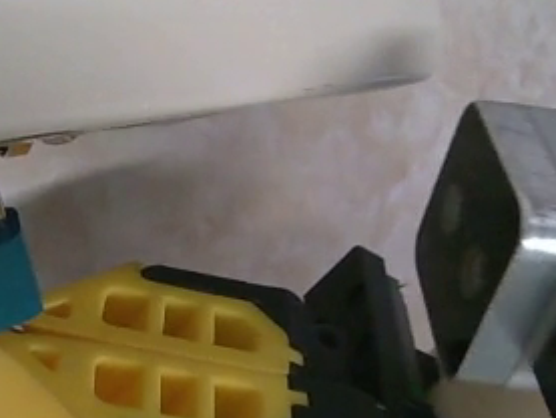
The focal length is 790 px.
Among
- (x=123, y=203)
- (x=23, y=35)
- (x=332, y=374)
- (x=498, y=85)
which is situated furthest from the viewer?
(x=498, y=85)

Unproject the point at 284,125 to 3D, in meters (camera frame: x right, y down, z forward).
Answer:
(0.002, -0.030, 0.285)

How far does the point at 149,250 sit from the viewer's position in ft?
0.74

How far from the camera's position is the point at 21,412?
5.85 inches

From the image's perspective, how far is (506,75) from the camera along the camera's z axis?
472mm

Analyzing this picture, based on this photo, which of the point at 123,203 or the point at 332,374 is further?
the point at 123,203

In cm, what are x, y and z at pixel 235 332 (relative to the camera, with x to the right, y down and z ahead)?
(-0.9, 2.7, 17.3)

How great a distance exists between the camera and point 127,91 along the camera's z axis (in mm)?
106

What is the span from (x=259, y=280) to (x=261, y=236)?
15mm

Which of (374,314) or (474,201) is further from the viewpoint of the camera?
(374,314)

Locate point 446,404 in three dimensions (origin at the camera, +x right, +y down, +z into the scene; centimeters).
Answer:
(3.6, 4.2, 17.5)

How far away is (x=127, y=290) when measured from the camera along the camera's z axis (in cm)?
16.9

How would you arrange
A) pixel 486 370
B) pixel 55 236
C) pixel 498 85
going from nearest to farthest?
pixel 486 370
pixel 55 236
pixel 498 85

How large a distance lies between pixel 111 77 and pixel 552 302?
8.0 centimetres

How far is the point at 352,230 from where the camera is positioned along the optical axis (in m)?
0.32

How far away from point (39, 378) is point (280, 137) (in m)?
0.16

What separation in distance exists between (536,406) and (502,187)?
0.04m

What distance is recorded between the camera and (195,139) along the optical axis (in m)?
0.24

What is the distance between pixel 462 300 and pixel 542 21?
1.430 feet

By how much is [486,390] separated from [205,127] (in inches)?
4.89

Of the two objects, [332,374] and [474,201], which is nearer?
[474,201]

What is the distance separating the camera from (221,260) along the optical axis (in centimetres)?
25.0

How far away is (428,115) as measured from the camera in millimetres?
384
